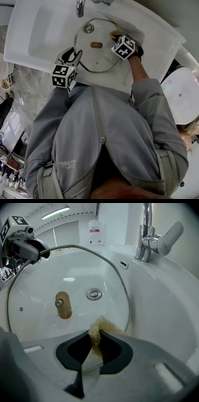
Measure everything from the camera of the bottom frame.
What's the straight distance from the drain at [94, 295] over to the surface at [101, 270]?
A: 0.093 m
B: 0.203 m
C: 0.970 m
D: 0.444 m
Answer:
B
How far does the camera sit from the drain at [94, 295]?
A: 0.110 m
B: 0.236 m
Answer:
B
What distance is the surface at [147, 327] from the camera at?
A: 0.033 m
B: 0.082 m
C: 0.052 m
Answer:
B
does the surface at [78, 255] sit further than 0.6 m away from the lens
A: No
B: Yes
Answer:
A
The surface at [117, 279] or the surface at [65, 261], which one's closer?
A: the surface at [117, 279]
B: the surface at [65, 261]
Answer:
A
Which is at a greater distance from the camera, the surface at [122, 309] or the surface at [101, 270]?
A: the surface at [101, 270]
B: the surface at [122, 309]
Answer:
A
